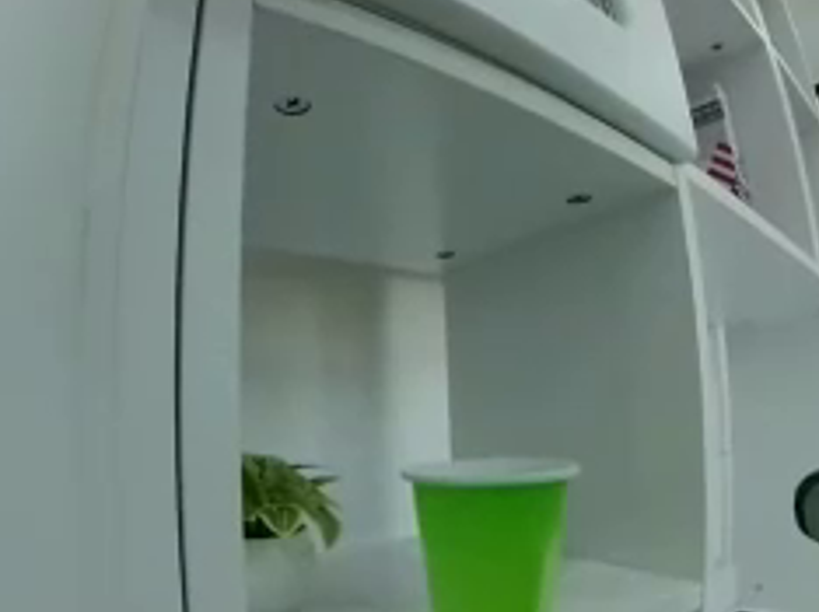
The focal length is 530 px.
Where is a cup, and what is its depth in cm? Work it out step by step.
Position in the image: (495, 550)
Opposite edges: (422, 547), (561, 560)
Apparent size = sqrt((561 - 422)^2 + (560 - 547)^2) = 140 px
Physical size: about 5.3 cm
Depth = focal length * physical size / apparent size = 530 * 5.3 / 140 = 20.1 cm
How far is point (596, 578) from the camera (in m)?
0.285
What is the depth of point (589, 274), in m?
0.325
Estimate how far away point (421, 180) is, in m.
0.269
